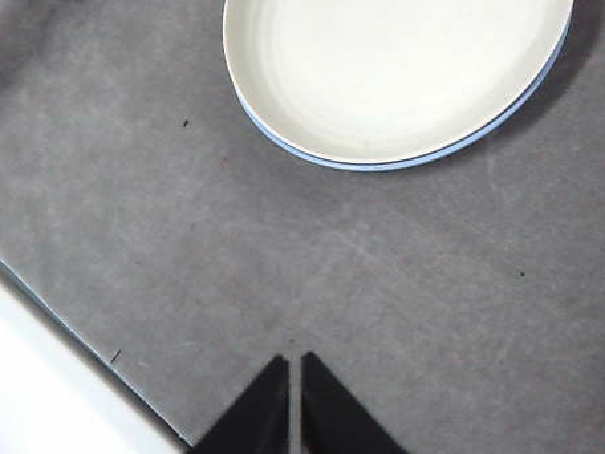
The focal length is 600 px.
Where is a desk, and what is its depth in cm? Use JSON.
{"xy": [495, 340], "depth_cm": 30.0}
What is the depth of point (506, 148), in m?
0.33
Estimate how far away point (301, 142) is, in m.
0.35
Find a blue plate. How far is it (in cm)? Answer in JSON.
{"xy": [388, 161], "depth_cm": 31.9}
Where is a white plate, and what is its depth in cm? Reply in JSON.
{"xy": [398, 31], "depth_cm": 36.4}
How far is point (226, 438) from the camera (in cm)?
8.7
